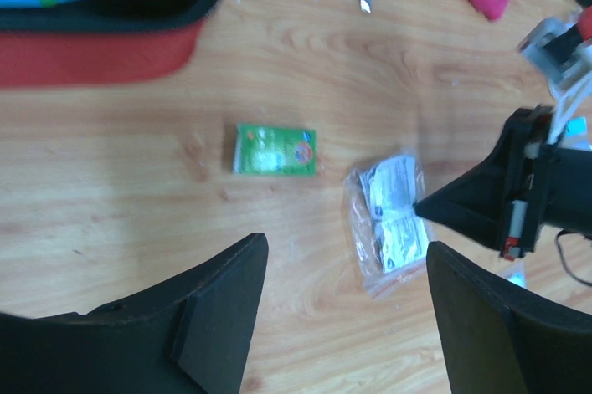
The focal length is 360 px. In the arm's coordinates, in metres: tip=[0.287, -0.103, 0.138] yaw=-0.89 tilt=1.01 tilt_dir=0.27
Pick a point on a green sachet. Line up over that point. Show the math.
Green sachet: at (275, 149)
Going straight down, the gripper lands at: (248, 223)
Error right in the image ≈ 0.011 m
Error up in the image ≈ 0.052 m
Image right, in the arm's axes = (cos(yaw), sin(yaw)) = (cos(-0.89), sin(-0.89)) = (0.629, -0.777)
Image up, in the arm's axes = (-sin(yaw), cos(yaw)) = (0.777, 0.629)
Move = error right × image right + error up × image up = 0.011 × (0.629, -0.777) + 0.052 × (0.777, 0.629) = (0.047, 0.024) m
Goal = tip + move = (0.287, -0.103) + (0.047, 0.024) = (0.334, -0.079) m
Distance to move = √(0.047² + 0.024²) = 0.053 m
Lined up already (within 0.02 m)? 0.053 ≥ 0.02, so no
